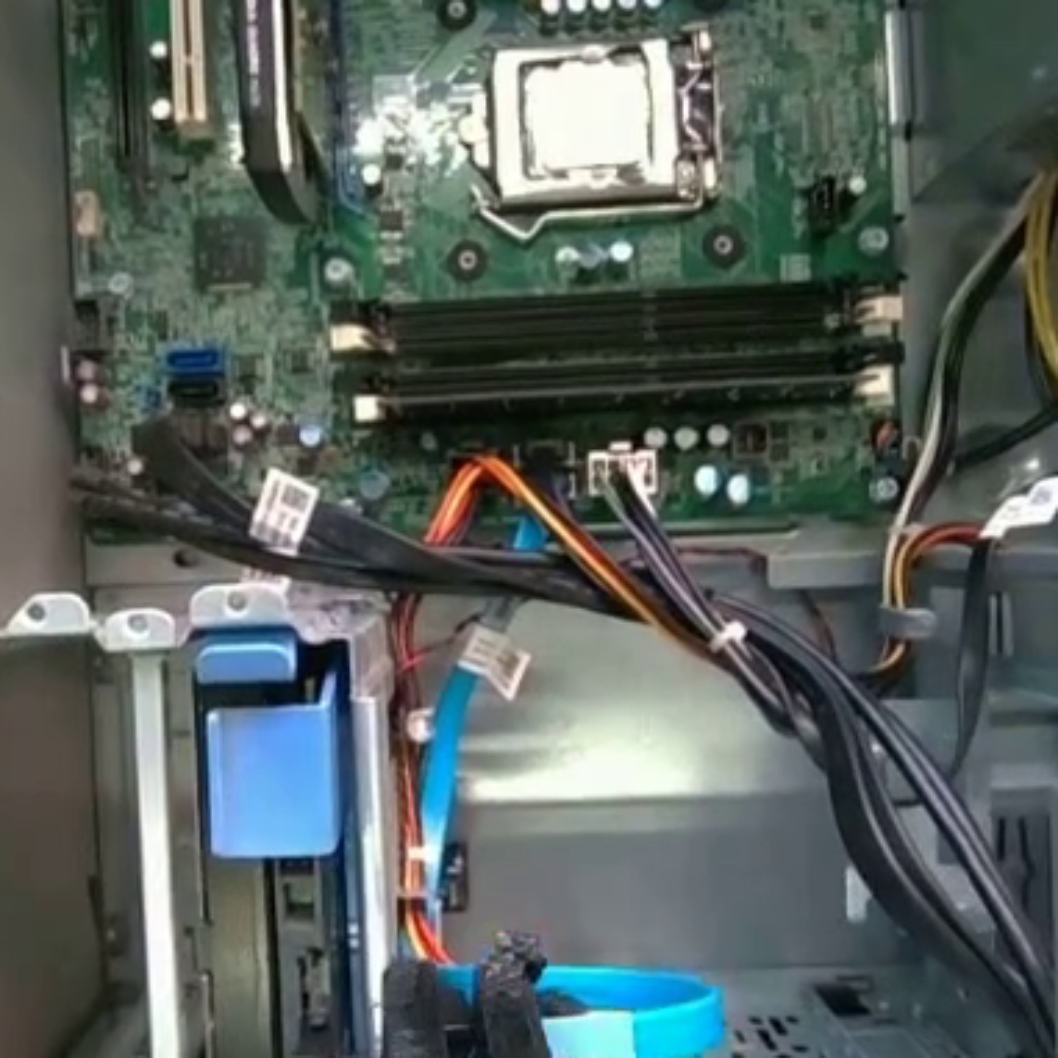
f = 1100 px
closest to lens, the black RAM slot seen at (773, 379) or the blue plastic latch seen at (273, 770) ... the blue plastic latch
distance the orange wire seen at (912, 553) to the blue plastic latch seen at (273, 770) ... 20.0cm
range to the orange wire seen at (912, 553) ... 30.0cm
